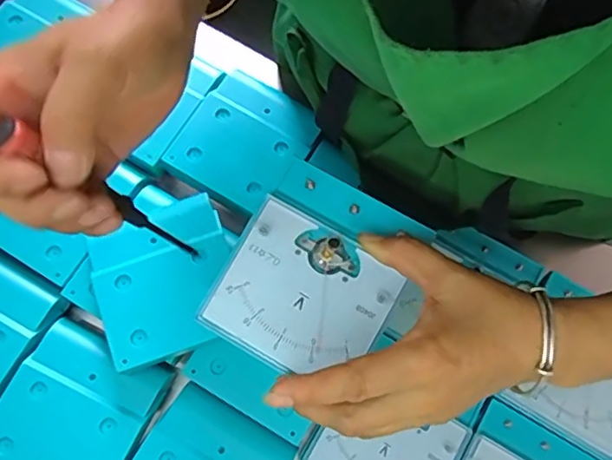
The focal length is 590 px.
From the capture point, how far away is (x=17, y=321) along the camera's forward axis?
44.5cm

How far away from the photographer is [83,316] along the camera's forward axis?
49.4 centimetres

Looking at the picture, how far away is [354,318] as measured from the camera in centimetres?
33.7

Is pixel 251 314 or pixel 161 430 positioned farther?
pixel 161 430

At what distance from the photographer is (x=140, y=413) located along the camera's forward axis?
1.411ft

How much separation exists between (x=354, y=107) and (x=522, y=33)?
19.7 centimetres

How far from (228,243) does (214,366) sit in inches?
3.66

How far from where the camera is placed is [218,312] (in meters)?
0.339

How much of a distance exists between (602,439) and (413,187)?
0.787ft

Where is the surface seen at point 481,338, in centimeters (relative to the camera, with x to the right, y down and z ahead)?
(8.7, 5.4, 29.1)

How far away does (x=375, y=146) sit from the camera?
0.427 m

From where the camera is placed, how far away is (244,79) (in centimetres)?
51.3

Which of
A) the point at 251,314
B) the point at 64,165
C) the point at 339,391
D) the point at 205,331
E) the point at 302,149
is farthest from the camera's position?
the point at 302,149

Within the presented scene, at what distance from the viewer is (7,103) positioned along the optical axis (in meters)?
0.243

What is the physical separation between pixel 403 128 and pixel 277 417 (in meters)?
0.227

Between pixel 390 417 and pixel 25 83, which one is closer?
pixel 25 83

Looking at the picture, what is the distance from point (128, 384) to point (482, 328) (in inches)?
10.71

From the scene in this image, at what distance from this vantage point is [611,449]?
1.460ft

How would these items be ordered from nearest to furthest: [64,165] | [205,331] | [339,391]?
1. [64,165]
2. [339,391]
3. [205,331]

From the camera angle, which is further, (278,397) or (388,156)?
(388,156)

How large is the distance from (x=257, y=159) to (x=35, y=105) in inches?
10.03

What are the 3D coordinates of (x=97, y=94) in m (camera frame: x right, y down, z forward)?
(-0.086, -0.056, 0.241)

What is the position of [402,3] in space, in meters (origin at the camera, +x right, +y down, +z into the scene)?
(0.033, -0.077, 0.200)
